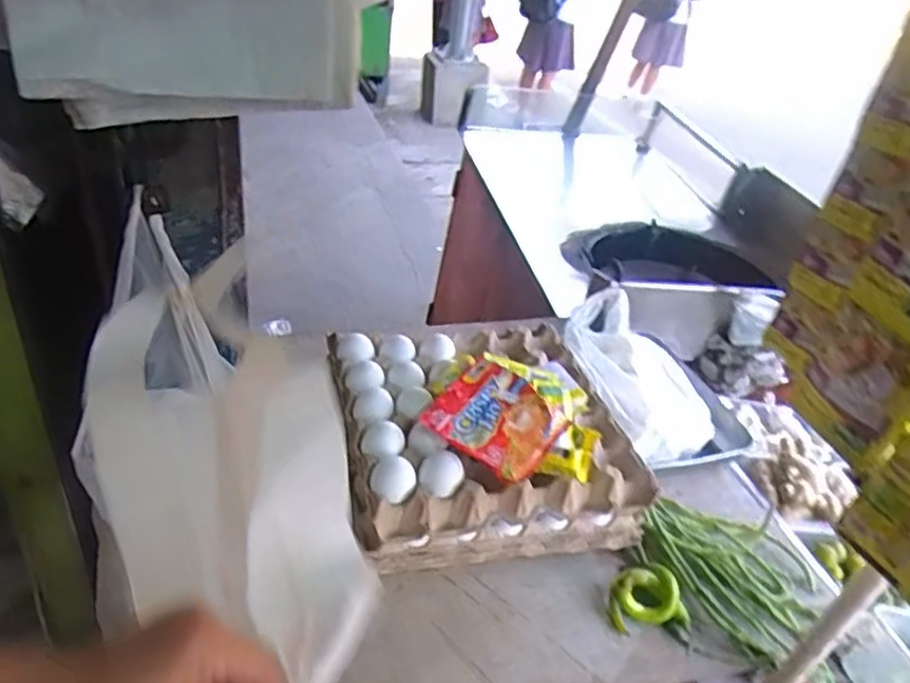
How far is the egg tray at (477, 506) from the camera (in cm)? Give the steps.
Opposite edges: (350, 486), (658, 486)
True size ≈ 34.1 cm
Size in pixels = 658 - 350 = 308 px
Focal length ≈ 690 px
Distance = focal length · true size / size in pixels = 690 · 34.1 / 308 = 76.4 cm
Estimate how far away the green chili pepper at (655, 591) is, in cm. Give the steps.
Opposite edges: (607, 612), (688, 612)
True size ≈ 8.1 cm
Size in pixels = 688 - 607 = 81 px
Distance = focal length · true size / size in pixels = 690 · 8.1 / 81 = 69.0 cm
